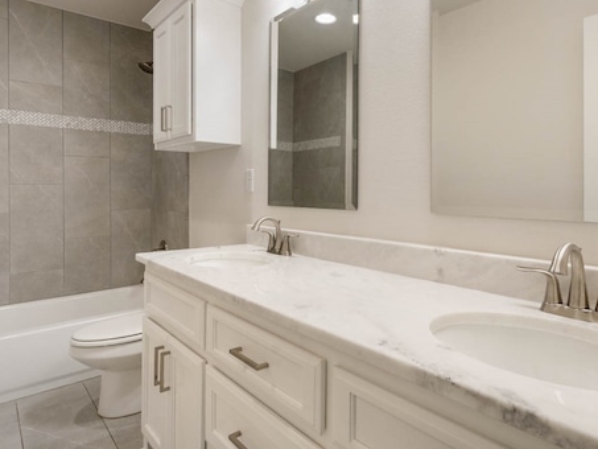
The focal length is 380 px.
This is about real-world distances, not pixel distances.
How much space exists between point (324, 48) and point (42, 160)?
93.9 inches

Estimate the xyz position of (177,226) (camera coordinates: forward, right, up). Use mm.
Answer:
(2905, -879, -11)

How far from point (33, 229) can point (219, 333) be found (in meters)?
2.46

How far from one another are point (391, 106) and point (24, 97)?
2.74 meters

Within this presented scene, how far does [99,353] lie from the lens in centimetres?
203

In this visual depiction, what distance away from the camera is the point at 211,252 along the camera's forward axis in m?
1.72

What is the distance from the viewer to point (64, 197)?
300cm

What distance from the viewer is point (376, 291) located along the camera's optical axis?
1.00m

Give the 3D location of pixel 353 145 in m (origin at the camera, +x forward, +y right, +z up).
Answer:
(1.43, 0.21, 0.30)

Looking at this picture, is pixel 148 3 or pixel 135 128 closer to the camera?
pixel 148 3

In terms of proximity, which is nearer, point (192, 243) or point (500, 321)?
point (500, 321)

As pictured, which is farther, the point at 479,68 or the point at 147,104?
the point at 147,104

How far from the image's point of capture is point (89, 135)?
121 inches

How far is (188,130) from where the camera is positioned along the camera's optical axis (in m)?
1.98

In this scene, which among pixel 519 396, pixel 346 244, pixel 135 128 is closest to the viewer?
pixel 519 396

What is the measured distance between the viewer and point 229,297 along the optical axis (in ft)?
3.28

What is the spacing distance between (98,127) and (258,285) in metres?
2.68

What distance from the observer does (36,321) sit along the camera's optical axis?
9.46 feet

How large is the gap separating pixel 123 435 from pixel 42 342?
0.92m

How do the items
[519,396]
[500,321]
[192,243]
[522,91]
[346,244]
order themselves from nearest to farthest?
1. [519,396]
2. [500,321]
3. [522,91]
4. [346,244]
5. [192,243]

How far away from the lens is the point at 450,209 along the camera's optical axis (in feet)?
3.66

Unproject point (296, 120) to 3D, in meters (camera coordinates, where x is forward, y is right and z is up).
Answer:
(1.73, -0.01, 0.47)

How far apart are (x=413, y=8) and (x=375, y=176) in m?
0.56
